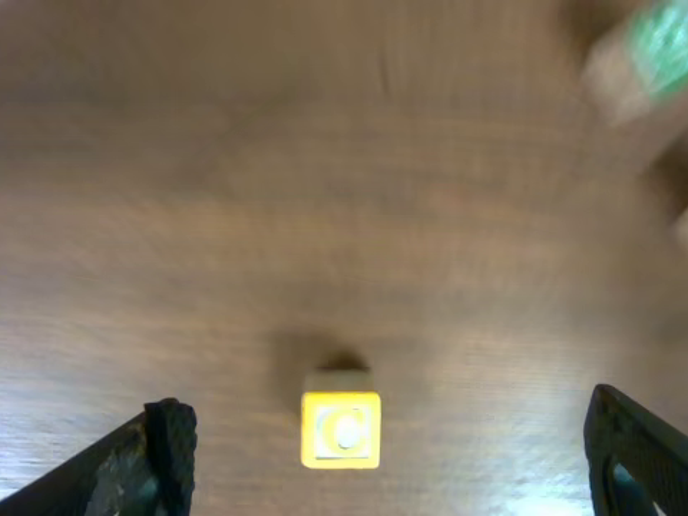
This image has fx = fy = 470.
The range from the camera to the spot at (651, 161) is 0.20m.
By my estimate, the spot at (6, 288) is 0.20m from the camera.
Between the spot at (136, 495) and the spot at (545, 257), the one more in the foreground is the spot at (136, 495).
From the spot at (651, 161) to the spot at (531, 340) it is 0.10m.
The estimated depth of the spot at (538, 347) from the camera is 0.20m.
From where the picture was taken, the spot at (234, 26) is about 0.20m away.
The spot at (234, 26) and the spot at (136, 495) are 0.18m apart.
The camera's distance to the spot at (531, 340) comes out to 0.20m.
